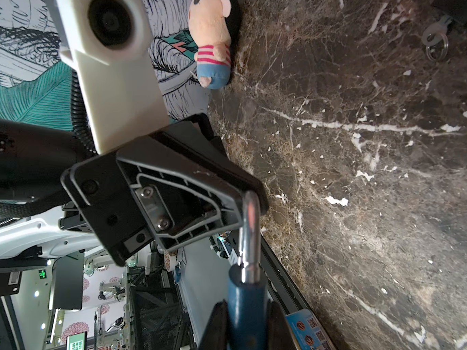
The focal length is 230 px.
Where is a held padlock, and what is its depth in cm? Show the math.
Pixel: (245, 324)
Endpoints: (228, 285), (266, 285)
Span in pixels = 266 − 228 = 38 px
Physical span ≈ 1.2 cm
Distance = focal length × physical span / span in pixels = 230 × 1.2 / 38 = 7.3 cm
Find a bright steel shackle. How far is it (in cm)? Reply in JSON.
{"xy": [250, 233], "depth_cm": 7.8}
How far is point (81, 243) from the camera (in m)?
0.380
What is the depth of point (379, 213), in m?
0.228
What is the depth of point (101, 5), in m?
0.105
